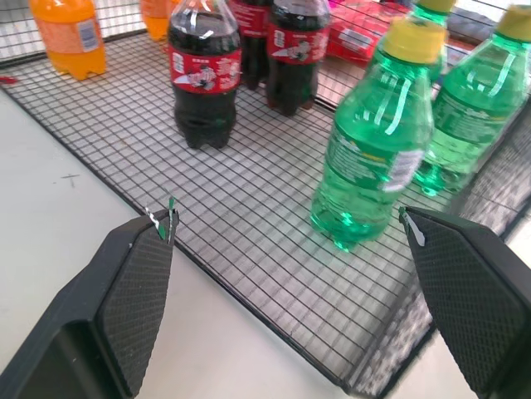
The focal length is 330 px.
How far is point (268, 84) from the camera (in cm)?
36.1
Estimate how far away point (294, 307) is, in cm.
23.4
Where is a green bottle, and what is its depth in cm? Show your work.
Position in the image: (378, 142)
Edge pixels: (337, 109), (430, 133)
Size in the image = √((430 - 337)² + (133 - 109)²) = 96 px
Physical size ≈ 5.6 cm
Depth = focal length × physical size / size in the image = 330 × 5.6 / 96 = 19.2 cm
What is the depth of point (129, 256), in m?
0.070
